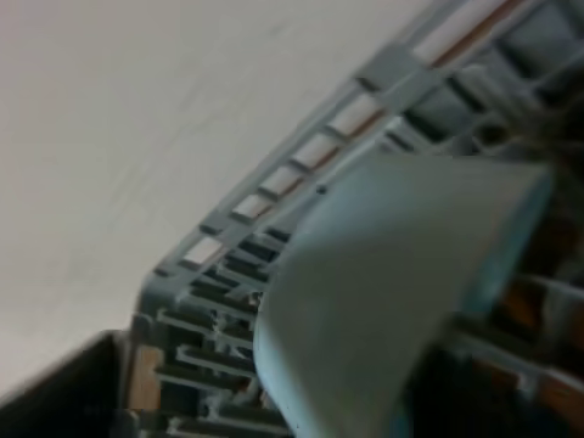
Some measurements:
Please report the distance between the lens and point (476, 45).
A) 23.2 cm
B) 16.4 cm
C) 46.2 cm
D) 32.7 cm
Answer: A) 23.2 cm
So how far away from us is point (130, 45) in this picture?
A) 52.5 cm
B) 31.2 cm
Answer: B) 31.2 cm
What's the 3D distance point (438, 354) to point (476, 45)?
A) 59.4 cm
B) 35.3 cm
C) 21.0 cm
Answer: C) 21.0 cm
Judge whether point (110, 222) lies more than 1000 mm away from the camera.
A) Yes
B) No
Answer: B) No
